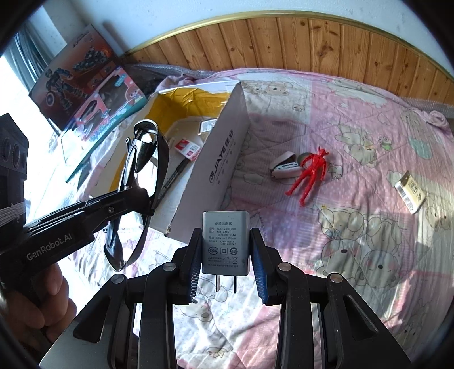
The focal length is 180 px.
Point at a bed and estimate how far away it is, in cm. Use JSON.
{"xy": [283, 119], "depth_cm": 37.5}
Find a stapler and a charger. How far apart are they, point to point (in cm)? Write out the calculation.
Stapler: pixel (285, 169), depth ≈ 29.6 cm
Charger: pixel (225, 244), depth ≈ 10.6 cm
Offset in the image plane ≈ 12.7 cm
Depth offset = 29.6 - 10.6 = 19.0 cm
Straight-line distance = √(offset in the image plane² + depth offset²) = √(12.7² + 19.0²) = 22.9 cm
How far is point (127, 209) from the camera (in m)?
0.123
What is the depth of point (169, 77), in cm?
57.6
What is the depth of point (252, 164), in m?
0.345
